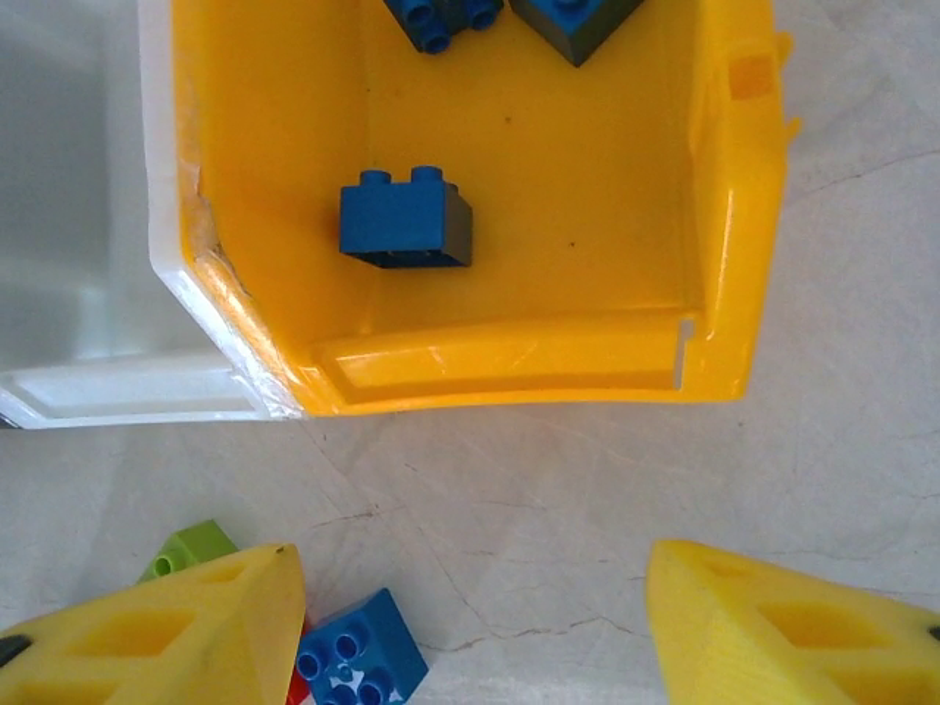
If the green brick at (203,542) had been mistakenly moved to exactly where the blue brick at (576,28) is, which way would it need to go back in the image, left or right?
left
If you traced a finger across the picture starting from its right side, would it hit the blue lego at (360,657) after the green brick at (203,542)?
no
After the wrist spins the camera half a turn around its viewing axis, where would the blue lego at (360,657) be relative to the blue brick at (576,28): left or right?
right
